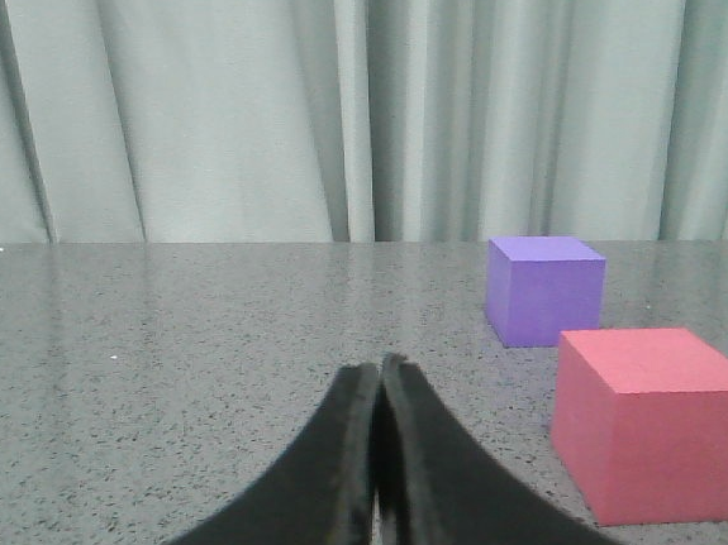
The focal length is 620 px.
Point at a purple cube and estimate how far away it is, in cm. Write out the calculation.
Pixel: (546, 280)
Edges: (486, 291), (602, 291)
Size in pixels = 602 - 486 = 116 px
Physical size: about 8.0 cm
Depth = focal length * physical size / size in pixels = 620 * 8.0 / 116 = 42.8 cm
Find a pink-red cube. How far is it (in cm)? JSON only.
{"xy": [658, 416], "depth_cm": 23.5}
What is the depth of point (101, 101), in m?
0.610
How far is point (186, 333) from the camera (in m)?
0.431
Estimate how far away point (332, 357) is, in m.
0.394
